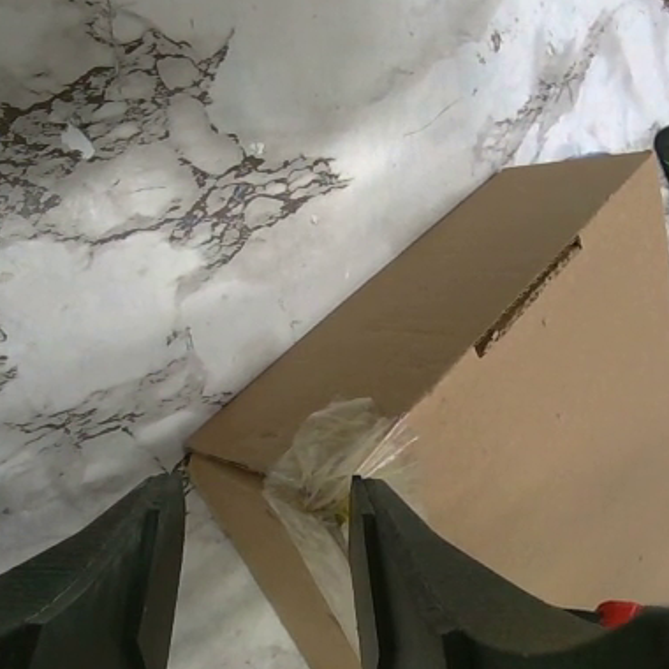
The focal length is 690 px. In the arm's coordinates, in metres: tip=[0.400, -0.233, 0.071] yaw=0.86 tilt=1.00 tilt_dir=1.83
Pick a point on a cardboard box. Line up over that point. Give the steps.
Cardboard box: at (514, 335)
Spot straight below the gripper: (142, 460)
Error right in the picture ≈ 0.080 m
Error up in the picture ≈ 0.034 m
Picture right, in the arm's axes = (cos(yaw), sin(yaw)) = (cos(0.86), sin(0.86)) = (0.652, 0.758)
Picture up, in the arm's axes = (-sin(yaw), cos(yaw)) = (-0.758, 0.652)
Move = error right · picture right + error up · picture up = 0.080 · (0.652, 0.758) + 0.034 · (-0.758, 0.652) = (0.026, 0.083) m
Goal = tip + move = (0.400, -0.233) + (0.026, 0.083) = (0.426, -0.150) m
Distance to move = √(0.026² + 0.083²) = 0.087 m
Lined up before the move (within 0.02 m)? 0.087 ≥ 0.02, so no
